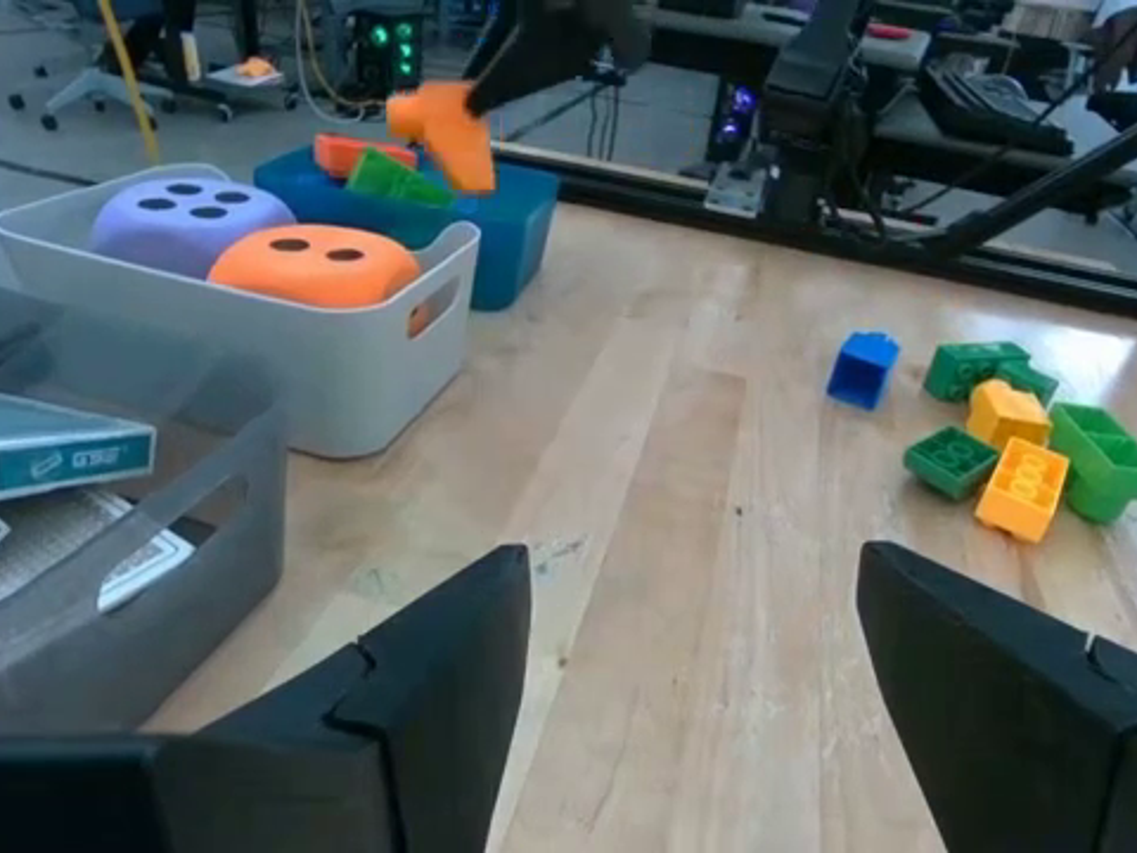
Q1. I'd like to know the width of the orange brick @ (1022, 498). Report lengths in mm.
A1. Approximately 34 millimeters.

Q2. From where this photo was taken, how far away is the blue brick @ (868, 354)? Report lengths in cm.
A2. Approximately 47.9 centimeters.

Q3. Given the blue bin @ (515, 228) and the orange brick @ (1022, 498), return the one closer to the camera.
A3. The orange brick.

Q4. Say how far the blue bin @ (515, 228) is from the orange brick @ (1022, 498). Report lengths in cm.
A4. Approximately 33.5 centimeters.

